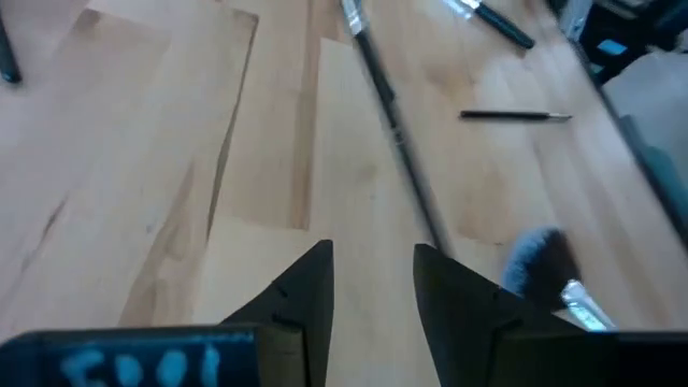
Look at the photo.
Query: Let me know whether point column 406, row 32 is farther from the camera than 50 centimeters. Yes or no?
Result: No
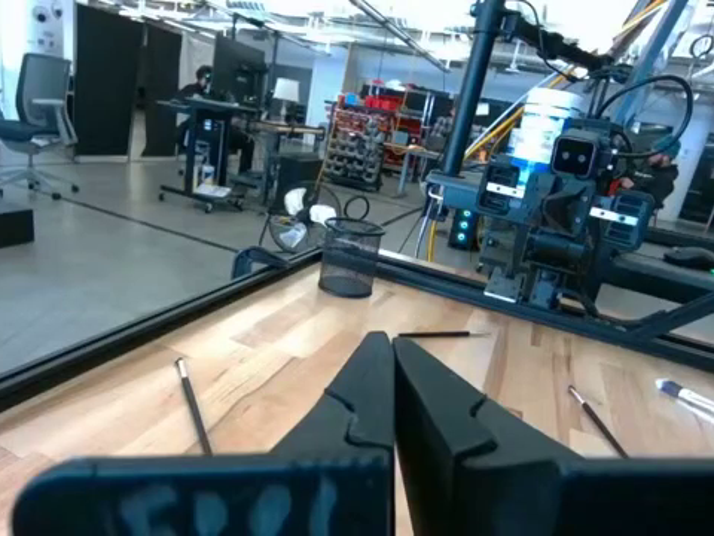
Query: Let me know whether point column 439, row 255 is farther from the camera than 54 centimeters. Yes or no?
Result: Yes
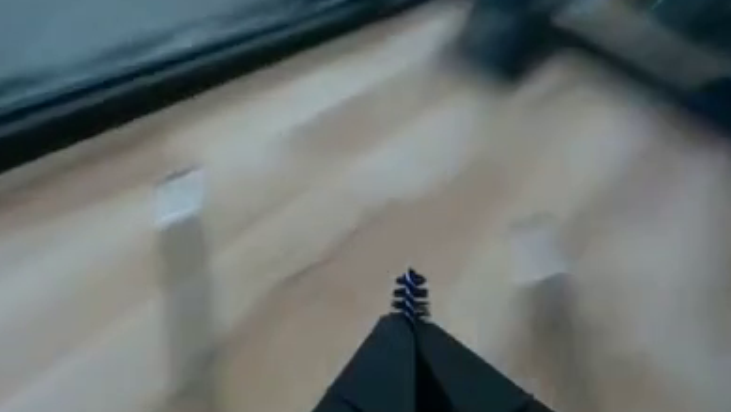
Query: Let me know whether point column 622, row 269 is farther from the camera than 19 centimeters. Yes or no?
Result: Yes
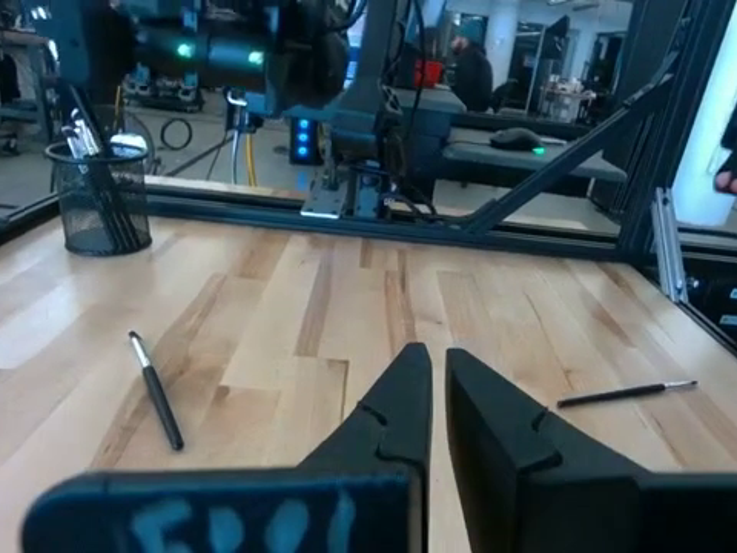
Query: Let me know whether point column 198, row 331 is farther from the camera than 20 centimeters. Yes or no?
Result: Yes
